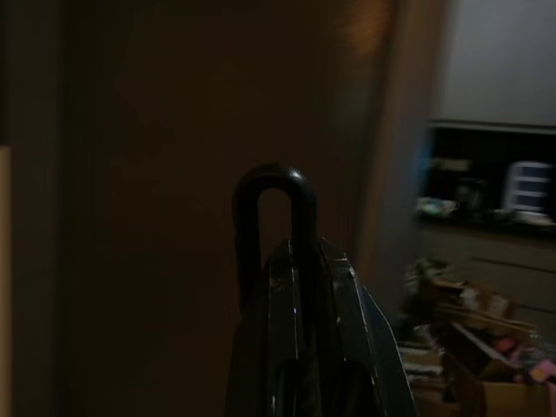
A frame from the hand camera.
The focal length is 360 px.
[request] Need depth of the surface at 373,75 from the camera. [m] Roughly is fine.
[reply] 0.40 m
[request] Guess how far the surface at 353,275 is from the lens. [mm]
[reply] 83 mm
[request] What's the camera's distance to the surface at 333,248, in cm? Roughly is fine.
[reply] 9 cm
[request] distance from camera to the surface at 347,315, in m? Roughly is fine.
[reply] 0.07 m
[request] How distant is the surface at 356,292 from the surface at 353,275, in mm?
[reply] 7 mm
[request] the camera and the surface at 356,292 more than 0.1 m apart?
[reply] no
